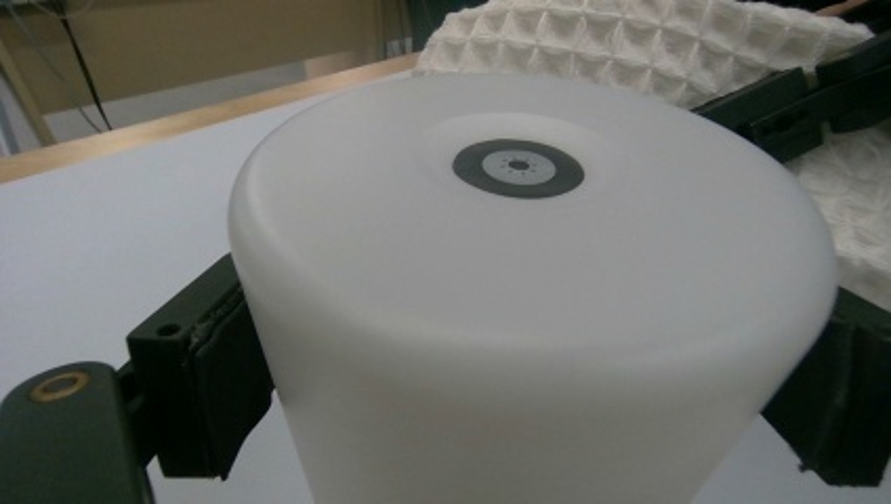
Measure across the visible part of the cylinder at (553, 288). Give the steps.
Actual size ≈ 7.0 cm
Endpoints: (244, 288), (835, 288)
Size in the image = 835 - 244 = 591 px
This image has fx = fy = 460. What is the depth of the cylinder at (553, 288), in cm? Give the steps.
Distance from the camera = focal length * actual size / size in the image = 460 * 7.0 / 591 = 5.4 cm
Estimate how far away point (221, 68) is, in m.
1.490
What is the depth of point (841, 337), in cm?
6.3
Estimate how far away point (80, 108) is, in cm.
127.7
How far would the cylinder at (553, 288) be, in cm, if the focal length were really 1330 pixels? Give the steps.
Distance from the camera = focal length * actual size / size in the image = 1330 * 7.0 / 591 = 15.8 cm
